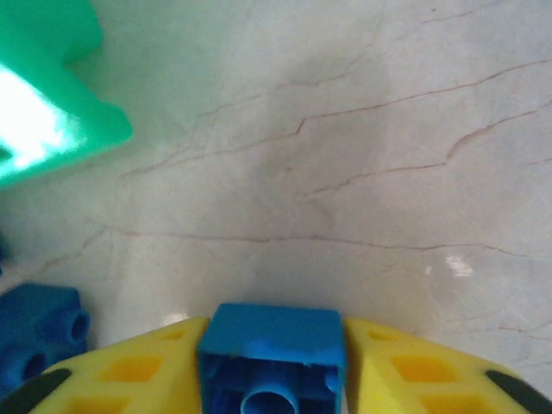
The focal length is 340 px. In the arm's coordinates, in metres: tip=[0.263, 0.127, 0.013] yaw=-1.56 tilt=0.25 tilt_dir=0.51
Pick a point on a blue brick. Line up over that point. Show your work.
Blue brick: pixel (267, 340)
Going straight down, the gripper lands at: (277, 335)
Error right in the picture ≈ 0.000 m
Error up in the picture ≈ 0.009 m
Picture right, in the arm's axes = (cos(yaw), sin(yaw)) = (cos(-1.56), sin(-1.56)) = (0.011, -1.000)
Picture up, in the arm's axes = (-sin(yaw), cos(yaw)) = (1.000, 0.011)
Move = error right · picture right + error up · picture up = 0.000 · (0.011, -1.000) + 0.009 · (1.000, 0.011) = (0.009, 0.000) m
New position = tip + move = (0.263, 0.127) + (0.009, 0.000) = (0.272, 0.127) m
Length of the move = √(0.009² + 0.000²) = 0.009 m
Lined up already (within 0.02 m)? 0.009 < 0.02, so yes
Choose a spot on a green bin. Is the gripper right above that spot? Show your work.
Green bin: pixel (43, 95)
Going straight down, the gripper lands at: (277, 335)
Error right in the picture ≈ -0.027 m
Error up in the picture ≈ 0.061 m
Picture right, in the arm's axes = (cos(yaw), sin(yaw)) = (cos(-1.56), sin(-1.56)) = (0.011, -1.000)
Picture up, in the arm's axes = (-sin(yaw), cos(yaw)) = (1.000, 0.011)
Move = error right · picture right + error up · picture up = -0.027 · (0.011, -1.000) + 0.061 · (1.000, 0.011) = (0.061, 0.028) m
New position = tip + move = (0.263, 0.127) + (0.061, 0.028) = (0.324, 0.155) m
Length of the move = √(0.061² + 0.028²) = 0.067 m
Lined up (within 0.02 m)? 0.067 ≥ 0.02, so no
